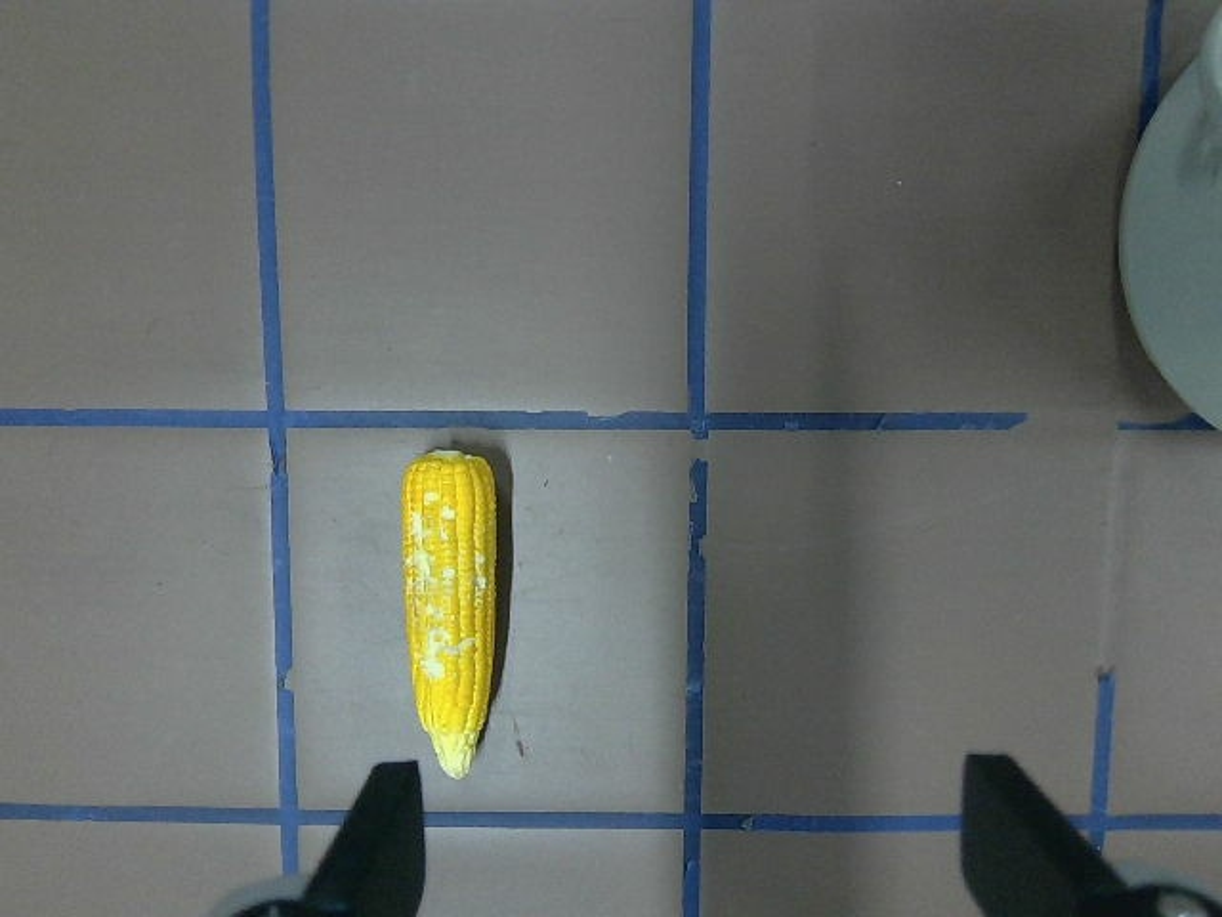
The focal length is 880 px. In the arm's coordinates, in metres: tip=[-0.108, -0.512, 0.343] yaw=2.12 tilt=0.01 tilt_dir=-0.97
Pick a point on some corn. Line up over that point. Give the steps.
Corn: pixel (447, 486)
Going straight down, the gripper lands at: (646, 499)
Offset right in the image ~ -0.105 m
Offset up in the image ~ 0.013 m
Image right, in the arm's axes = (cos(yaw), sin(yaw)) = (cos(2.12), sin(2.12)) = (-0.522, 0.853)
Image up, in the arm's axes = (-sin(yaw), cos(yaw)) = (-0.853, -0.522)
Move = offset right * image right + offset up * image up = -0.105 * (-0.522, 0.853) + 0.013 * (-0.853, -0.522) = (0.044, -0.096) m
Goal = tip + move = (-0.108, -0.512) + (0.044, -0.096) = (-0.064, -0.608) m
Length of the move = sqrt(0.044**2 + (-0.096)**2) = 0.106 m
Lined up already (within 0.02 m)? 0.106 >= 0.02, so no
